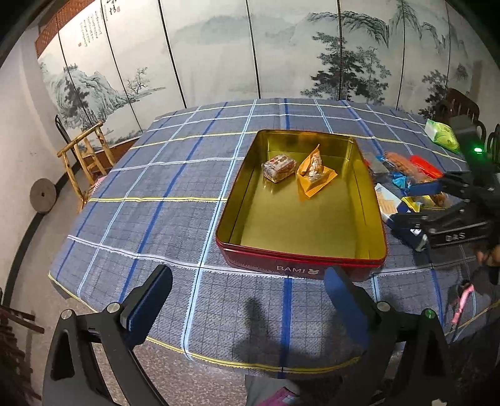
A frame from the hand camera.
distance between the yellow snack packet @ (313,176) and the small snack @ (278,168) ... 5 centimetres
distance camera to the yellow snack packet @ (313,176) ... 26 centimetres
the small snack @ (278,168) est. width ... 4 centimetres
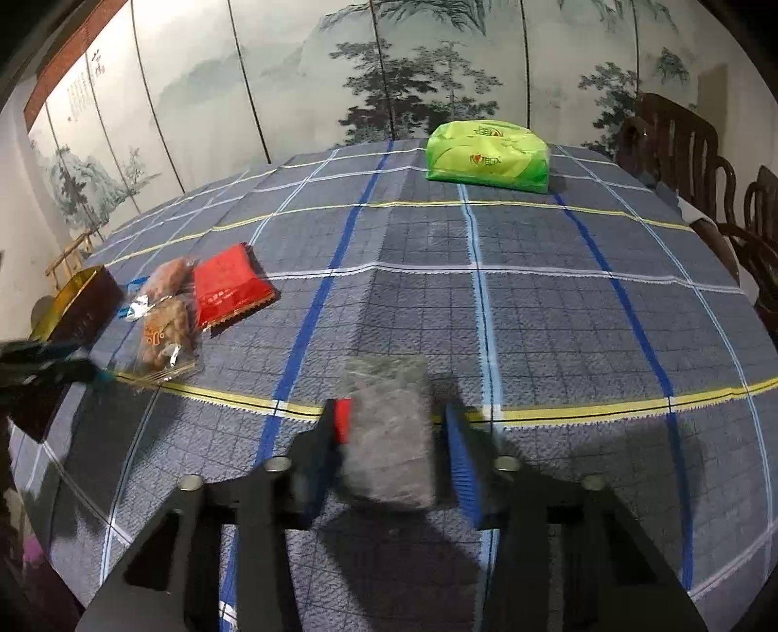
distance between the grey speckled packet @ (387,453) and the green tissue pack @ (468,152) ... 29 centimetres
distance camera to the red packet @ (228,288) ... 19 centimetres
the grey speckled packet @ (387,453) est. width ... 3 centimetres
